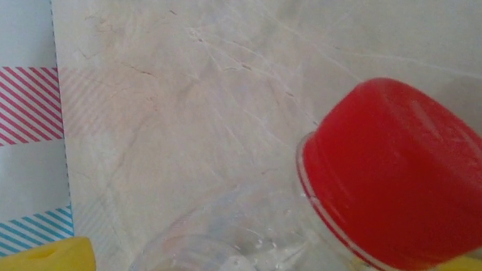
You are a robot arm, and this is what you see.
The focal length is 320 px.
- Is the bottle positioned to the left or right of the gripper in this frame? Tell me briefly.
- Going by the photo, right.
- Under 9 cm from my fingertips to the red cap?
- Yes.
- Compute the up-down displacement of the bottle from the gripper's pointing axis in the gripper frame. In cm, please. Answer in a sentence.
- Move 5.1 cm up.
